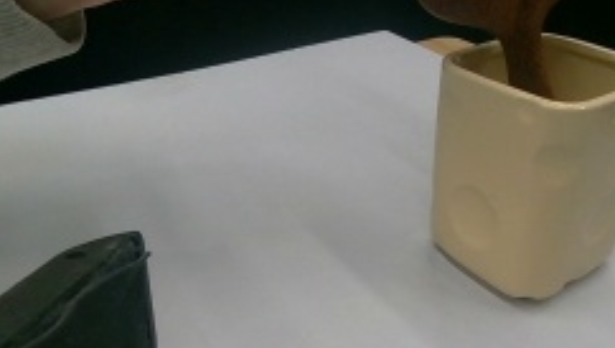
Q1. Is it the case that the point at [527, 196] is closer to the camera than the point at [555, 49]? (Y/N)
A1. Y.

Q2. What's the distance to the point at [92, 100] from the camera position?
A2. 20.6 in.

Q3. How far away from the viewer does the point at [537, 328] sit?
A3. 9.8 in.

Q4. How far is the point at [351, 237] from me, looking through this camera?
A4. 12.8 in.

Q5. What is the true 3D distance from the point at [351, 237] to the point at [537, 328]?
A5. 4.7 in.

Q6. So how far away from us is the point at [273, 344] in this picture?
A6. 10.1 in.

